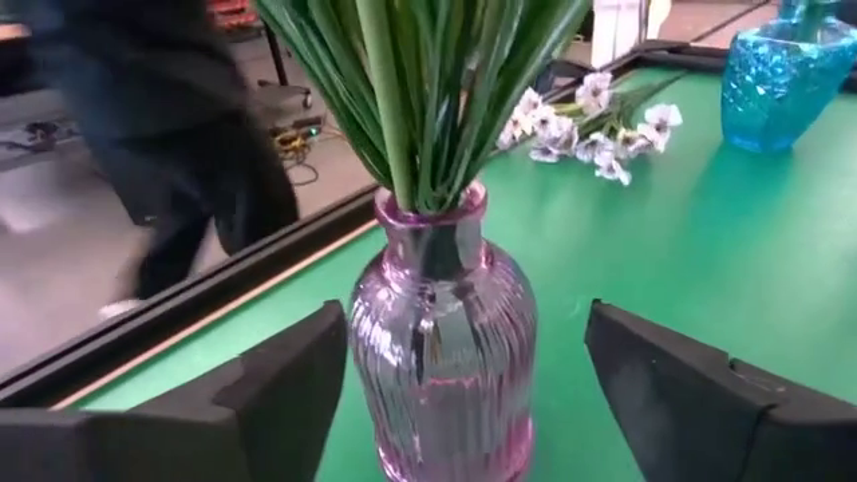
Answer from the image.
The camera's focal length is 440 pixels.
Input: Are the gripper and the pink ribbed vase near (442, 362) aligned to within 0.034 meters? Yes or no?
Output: Yes.
